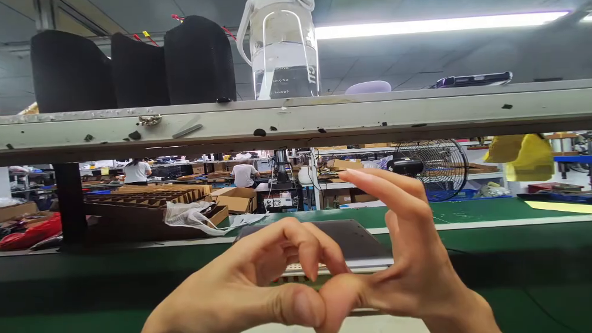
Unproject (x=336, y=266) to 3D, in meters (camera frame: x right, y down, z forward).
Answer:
(0.025, 0.082, 0.120)

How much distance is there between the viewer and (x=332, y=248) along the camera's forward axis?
12.9cm

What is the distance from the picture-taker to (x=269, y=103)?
210mm

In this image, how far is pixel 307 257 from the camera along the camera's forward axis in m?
0.107

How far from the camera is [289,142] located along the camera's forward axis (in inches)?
22.45

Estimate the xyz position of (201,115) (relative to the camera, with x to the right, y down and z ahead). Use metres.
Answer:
(-0.113, -0.080, 0.207)

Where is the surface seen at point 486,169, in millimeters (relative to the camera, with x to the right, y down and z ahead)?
(2659, 49, 2744)

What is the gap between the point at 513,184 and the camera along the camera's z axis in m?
2.965

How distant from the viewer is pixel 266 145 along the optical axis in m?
0.572

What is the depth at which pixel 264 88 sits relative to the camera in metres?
0.270

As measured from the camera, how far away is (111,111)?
7.80 inches

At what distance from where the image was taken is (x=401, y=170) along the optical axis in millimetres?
1342

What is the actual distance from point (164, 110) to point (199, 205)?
2.423 ft
